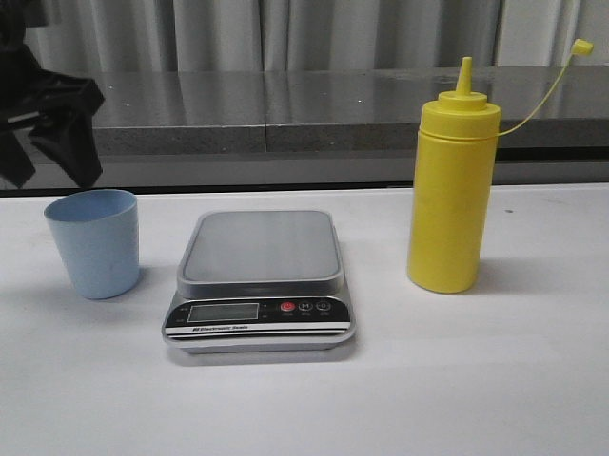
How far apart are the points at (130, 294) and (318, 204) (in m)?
0.284
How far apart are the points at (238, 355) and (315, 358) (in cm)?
5.9
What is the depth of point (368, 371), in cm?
33.9
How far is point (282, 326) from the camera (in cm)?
35.2
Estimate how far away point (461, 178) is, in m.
0.380
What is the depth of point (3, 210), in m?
0.626
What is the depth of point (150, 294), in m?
0.435
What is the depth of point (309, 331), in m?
0.349
